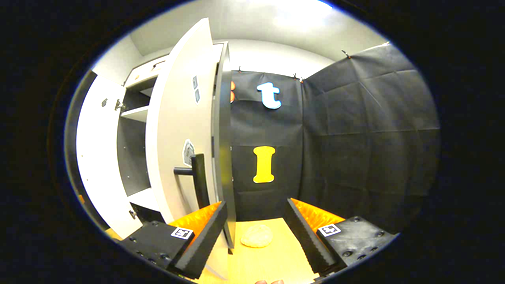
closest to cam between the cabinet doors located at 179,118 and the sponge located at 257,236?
the cabinet doors

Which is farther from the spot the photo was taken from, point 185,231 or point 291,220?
point 291,220

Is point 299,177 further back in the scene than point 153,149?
yes

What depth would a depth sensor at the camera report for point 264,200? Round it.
around 98 cm

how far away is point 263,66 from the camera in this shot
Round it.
around 111 cm

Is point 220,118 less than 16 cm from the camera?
no

